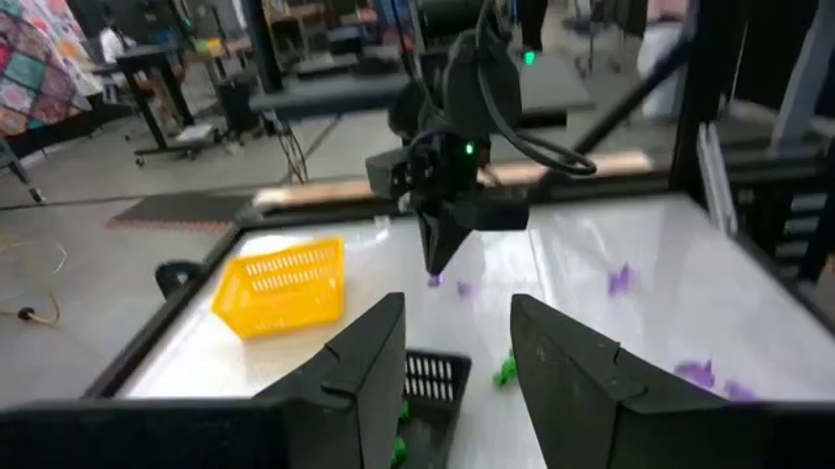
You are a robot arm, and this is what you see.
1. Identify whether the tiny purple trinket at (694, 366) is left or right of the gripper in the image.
right
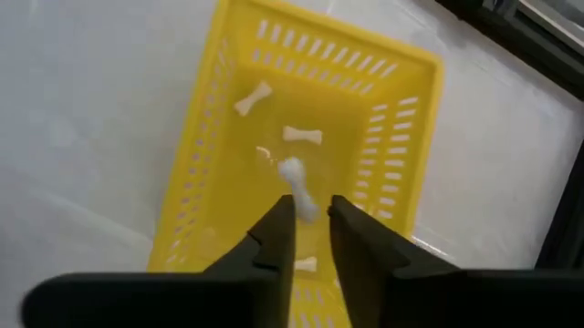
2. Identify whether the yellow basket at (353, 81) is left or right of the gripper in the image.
right
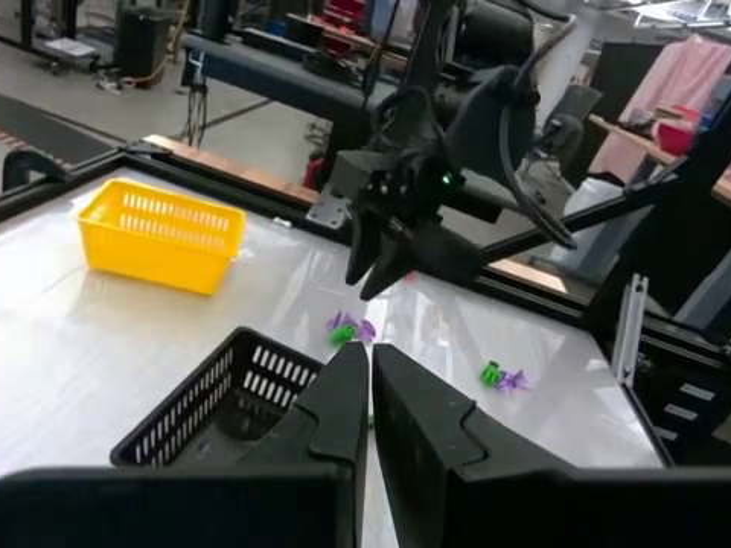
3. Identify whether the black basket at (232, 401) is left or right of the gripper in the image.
left
